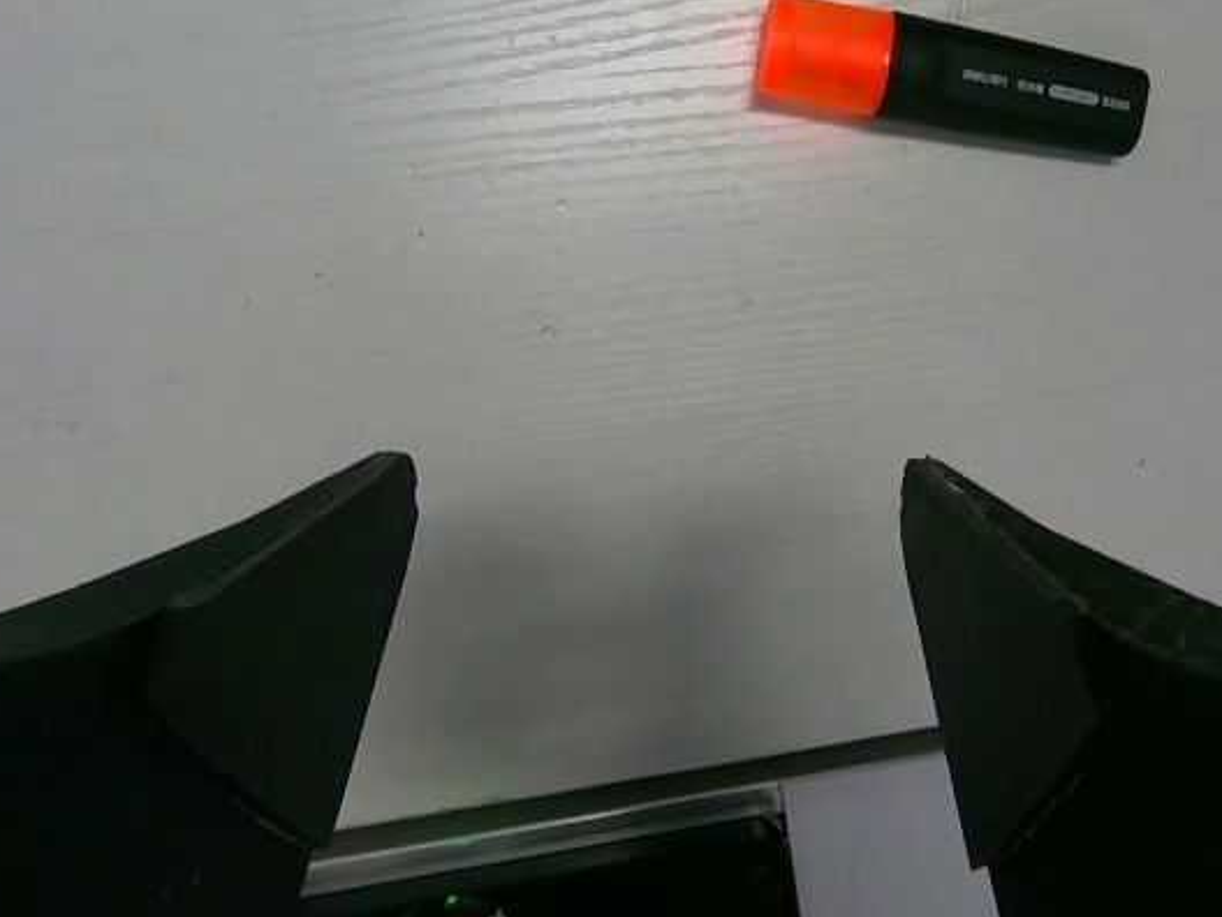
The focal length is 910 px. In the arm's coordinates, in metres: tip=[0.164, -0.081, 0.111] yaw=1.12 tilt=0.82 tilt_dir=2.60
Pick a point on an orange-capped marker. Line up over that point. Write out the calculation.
Orange-capped marker: at (954, 70)
Going straight down, the gripper lands at: (635, 408)
Offset right in the picture ≈ 0.082 m
Offset up in the picture ≈ 0.088 m
Picture right, in the arm's axes = (cos(yaw), sin(yaw)) = (cos(1.12), sin(1.12)) = (0.436, 0.900)
Picture up, in the arm's axes = (-sin(yaw), cos(yaw)) = (-0.900, 0.436)
Move = offset right × picture right + offset up × picture up = 0.082 × (0.436, 0.900) + 0.088 × (-0.900, 0.436) = (-0.043, 0.112) m
New position = tip + move = (0.164, -0.081) + (-0.043, 0.112) = (0.121, 0.031) m
Distance to move = √((-0.043)² + 0.112²) = 0.120 m
Lined up already (within 0.02 m)? 0.120 ≥ 0.02, so no
